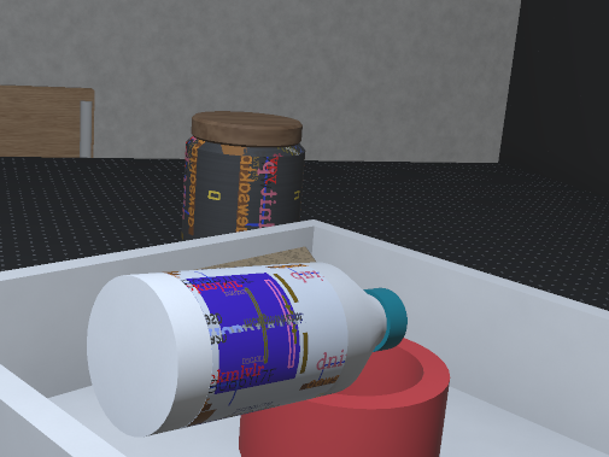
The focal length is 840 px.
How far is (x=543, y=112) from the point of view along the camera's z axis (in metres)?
1.301

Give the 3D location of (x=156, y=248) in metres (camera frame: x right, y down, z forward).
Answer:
(-0.088, 0.012, 0.493)

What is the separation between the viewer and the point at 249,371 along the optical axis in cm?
30.8

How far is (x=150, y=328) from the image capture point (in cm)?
29.5

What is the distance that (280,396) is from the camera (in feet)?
1.081

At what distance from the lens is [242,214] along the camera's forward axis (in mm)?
574

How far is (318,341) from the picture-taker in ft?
1.093

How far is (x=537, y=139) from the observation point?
1.316 metres

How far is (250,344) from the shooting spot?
1.008 feet

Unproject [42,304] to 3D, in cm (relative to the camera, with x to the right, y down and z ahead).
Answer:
(-13.8, 4.0, 43.8)

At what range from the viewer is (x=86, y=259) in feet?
1.515

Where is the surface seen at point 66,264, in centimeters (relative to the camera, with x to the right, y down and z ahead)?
(-12.9, 2.0, 45.1)
